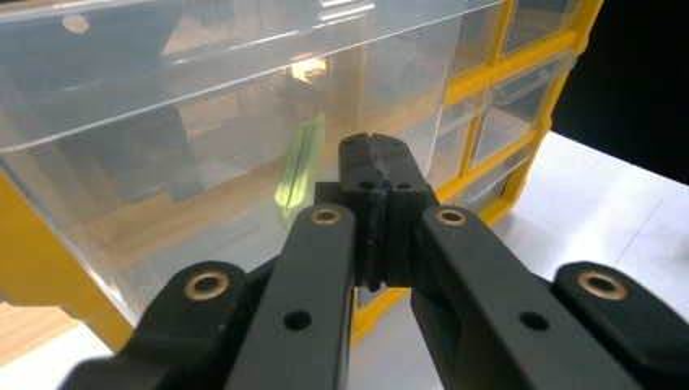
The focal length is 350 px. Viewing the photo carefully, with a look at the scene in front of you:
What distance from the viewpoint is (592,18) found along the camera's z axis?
0.28m

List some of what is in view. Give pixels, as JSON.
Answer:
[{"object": "clear drawer", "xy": [179, 138]}]

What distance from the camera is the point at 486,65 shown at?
9.18 inches

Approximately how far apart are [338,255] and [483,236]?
0.105ft

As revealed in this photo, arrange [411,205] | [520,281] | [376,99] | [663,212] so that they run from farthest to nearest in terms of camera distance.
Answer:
[663,212] → [376,99] → [411,205] → [520,281]

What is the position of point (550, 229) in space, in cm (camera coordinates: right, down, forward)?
(24.4, 4.1, 41.6)

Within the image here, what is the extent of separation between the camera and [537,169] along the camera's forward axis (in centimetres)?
50.5

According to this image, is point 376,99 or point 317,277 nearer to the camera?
point 317,277

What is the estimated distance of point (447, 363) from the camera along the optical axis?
73 millimetres

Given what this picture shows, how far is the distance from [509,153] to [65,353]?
1.444 ft

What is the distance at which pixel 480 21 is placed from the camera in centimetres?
20.5

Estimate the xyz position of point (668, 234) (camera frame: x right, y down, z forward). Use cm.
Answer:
(38.2, 4.7, 41.2)

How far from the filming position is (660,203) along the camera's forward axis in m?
0.45

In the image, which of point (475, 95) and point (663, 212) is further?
point (663, 212)

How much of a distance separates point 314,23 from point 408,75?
0.240 ft

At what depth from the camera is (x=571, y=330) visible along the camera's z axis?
5.4 centimetres

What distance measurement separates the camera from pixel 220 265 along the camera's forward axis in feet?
0.22

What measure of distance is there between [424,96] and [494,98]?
0.08 meters
